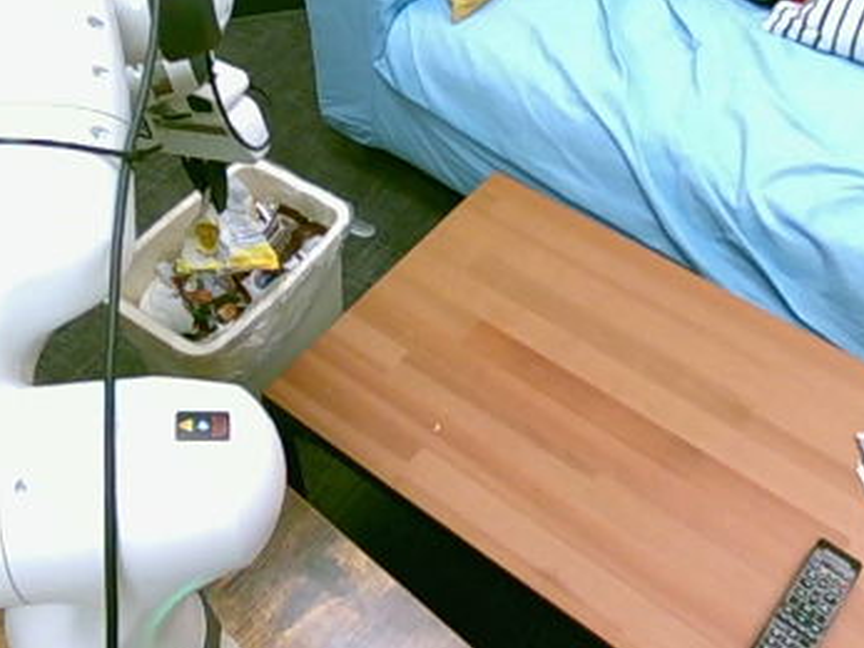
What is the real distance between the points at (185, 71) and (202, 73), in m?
0.019
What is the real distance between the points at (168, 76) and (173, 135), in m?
0.201
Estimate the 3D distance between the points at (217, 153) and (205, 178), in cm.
6.7
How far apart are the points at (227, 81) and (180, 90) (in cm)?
11.2
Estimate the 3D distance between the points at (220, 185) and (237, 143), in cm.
11.0
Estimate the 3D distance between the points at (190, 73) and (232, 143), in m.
0.158
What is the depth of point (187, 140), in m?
1.177
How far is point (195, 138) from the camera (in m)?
1.168
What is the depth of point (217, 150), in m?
1.164
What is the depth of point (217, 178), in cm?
121.9
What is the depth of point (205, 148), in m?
1.171
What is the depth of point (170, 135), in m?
1.186
